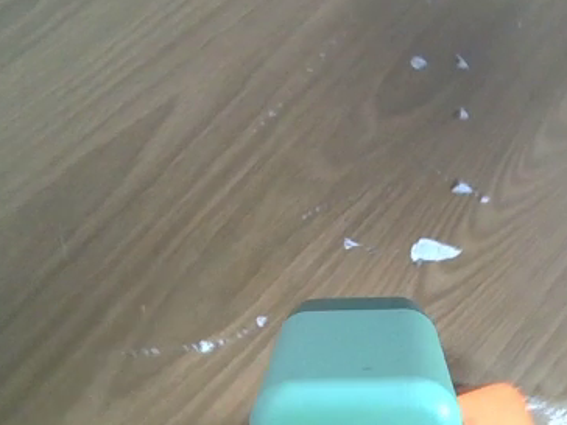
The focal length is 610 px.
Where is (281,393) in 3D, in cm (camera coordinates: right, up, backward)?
(0.0, -2.3, -7.5)

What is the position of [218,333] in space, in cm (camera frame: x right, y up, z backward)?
(-2.5, -4.8, -24.0)

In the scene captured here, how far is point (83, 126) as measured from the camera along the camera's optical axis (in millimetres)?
259

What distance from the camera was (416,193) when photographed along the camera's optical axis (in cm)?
27.0

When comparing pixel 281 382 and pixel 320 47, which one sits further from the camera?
pixel 320 47

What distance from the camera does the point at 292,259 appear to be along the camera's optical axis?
0.25m

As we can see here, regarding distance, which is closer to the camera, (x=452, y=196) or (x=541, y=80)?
(x=452, y=196)

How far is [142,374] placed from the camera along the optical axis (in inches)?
9.12

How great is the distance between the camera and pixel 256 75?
0.28 m

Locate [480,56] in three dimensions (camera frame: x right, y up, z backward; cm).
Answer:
(9.6, 7.6, -29.7)

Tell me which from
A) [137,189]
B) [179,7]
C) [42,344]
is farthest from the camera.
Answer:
[179,7]

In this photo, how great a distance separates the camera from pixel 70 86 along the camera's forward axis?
263 millimetres

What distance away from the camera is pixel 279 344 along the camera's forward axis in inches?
3.57

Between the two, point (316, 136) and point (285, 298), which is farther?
point (316, 136)

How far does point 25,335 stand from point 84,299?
0.078 ft

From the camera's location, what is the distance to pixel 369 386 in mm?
74

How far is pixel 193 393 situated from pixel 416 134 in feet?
0.49

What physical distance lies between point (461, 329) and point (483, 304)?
0.051 ft

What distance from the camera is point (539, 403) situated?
0.25m

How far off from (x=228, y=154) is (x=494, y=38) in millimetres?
147

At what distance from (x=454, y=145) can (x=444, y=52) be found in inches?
1.90

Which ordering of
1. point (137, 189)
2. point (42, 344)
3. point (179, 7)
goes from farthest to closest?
1. point (179, 7)
2. point (137, 189)
3. point (42, 344)

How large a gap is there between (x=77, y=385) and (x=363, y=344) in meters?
0.17
